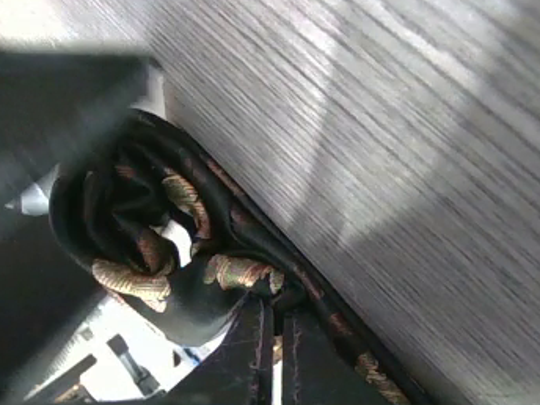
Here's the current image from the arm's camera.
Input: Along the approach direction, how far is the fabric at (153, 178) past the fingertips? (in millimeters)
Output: 26 millimetres.
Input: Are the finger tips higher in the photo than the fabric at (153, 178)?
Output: No.
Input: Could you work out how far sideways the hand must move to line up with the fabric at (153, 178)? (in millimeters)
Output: 32 millimetres to the left, more or less.
